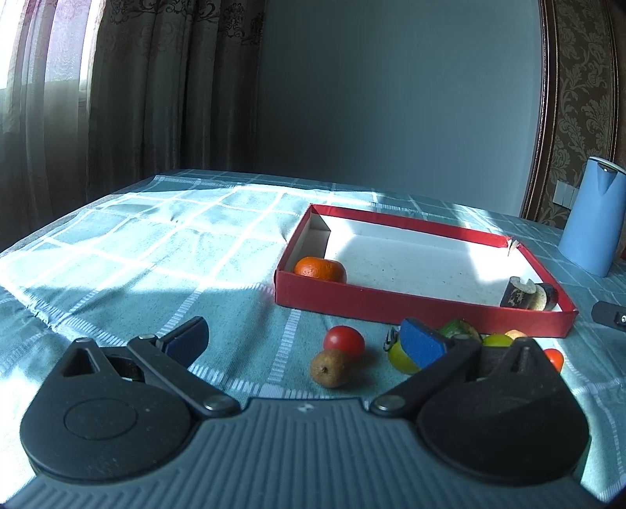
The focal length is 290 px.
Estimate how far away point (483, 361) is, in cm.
8.5
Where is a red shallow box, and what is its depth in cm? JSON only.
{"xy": [435, 273], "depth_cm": 31.7}
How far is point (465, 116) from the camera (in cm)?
95.1
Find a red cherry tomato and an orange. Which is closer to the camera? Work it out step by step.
Red cherry tomato: pixel (344, 338), depth ≈ 18.6 cm
Orange: pixel (316, 267), depth ≈ 23.8 cm
Compare the depths: 18.6 < 23.8
Closer: red cherry tomato
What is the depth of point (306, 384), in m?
0.168
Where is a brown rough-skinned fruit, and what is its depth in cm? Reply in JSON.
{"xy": [331, 366], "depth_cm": 16.1}
